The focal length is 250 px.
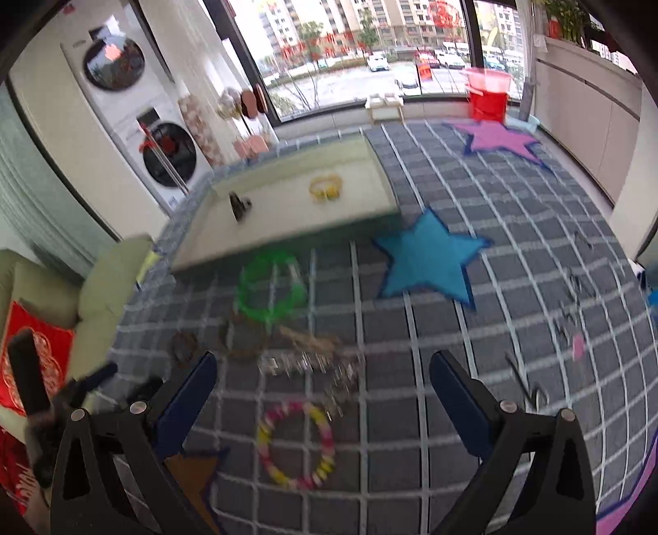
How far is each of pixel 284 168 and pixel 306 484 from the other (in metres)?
0.418

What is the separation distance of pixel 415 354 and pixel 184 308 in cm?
26.9

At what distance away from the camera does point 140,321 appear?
30.2cm

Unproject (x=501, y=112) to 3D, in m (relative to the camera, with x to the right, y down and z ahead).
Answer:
(1.254, -1.173, 1.132)

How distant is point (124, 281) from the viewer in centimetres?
54.0

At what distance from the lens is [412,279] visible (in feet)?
0.719

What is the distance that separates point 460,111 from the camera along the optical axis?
1.425m

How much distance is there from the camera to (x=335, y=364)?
0.639 ft

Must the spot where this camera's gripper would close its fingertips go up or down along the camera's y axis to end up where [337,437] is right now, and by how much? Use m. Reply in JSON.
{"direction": "down", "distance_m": 0.078}

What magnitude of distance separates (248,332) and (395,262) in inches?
6.17

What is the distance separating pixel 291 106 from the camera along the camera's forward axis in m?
1.742

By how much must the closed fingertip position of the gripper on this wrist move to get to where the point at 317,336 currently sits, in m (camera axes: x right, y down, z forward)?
(-0.005, 0.011, 0.085)

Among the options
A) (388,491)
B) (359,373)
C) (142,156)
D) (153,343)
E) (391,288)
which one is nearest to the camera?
(388,491)

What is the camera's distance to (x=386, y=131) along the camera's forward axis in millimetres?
403

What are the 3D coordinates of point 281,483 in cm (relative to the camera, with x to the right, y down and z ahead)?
(-3.2, 15.6, 14.6)

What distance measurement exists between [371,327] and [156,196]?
1.593 m

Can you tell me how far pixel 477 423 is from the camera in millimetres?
61

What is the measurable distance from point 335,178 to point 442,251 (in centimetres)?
17.7

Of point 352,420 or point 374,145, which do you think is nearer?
point 352,420

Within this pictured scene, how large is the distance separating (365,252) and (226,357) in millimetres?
173

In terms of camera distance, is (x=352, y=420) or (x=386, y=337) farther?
(x=386, y=337)

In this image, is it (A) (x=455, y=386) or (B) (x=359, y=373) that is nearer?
(A) (x=455, y=386)

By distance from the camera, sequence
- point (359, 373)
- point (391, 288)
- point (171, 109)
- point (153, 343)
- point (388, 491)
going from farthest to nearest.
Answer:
point (171, 109) > point (153, 343) > point (391, 288) > point (359, 373) > point (388, 491)

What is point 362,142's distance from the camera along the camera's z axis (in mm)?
353

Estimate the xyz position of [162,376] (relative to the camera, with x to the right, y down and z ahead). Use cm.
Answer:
(-18.4, 11.0, 23.4)

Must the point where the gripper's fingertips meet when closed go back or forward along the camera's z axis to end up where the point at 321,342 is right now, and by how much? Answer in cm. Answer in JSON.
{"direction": "forward", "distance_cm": 7.7}

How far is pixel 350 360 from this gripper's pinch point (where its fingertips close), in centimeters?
7.3
